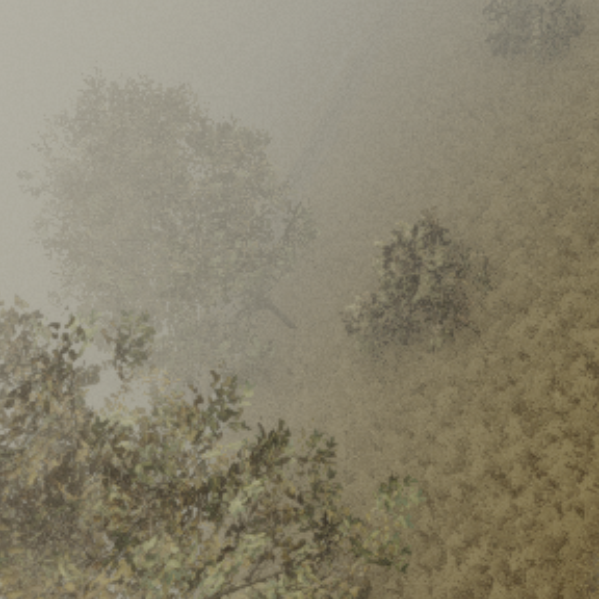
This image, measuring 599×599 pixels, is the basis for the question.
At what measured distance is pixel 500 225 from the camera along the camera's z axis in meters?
23.6

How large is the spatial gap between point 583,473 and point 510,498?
1.66 m

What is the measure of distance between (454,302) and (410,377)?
2.77 meters

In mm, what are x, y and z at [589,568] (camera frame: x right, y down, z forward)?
(5499, 5051, 13204)

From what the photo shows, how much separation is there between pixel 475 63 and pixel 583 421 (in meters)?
25.7

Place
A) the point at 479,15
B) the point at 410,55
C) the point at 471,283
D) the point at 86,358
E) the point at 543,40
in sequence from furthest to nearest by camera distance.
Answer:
1. the point at 86,358
2. the point at 410,55
3. the point at 479,15
4. the point at 543,40
5. the point at 471,283

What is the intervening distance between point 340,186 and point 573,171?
67.1 feet

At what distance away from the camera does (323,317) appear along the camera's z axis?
2953 cm

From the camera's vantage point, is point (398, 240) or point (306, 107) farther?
point (306, 107)

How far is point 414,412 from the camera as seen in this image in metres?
20.1

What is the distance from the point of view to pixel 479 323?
2017 centimetres

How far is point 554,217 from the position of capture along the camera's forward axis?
21.4 meters

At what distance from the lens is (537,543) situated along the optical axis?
14.2m

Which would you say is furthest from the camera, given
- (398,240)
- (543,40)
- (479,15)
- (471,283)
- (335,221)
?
(479,15)

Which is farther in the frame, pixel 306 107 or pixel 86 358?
pixel 86 358

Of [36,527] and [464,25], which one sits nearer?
[36,527]

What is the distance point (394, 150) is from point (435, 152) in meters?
6.15
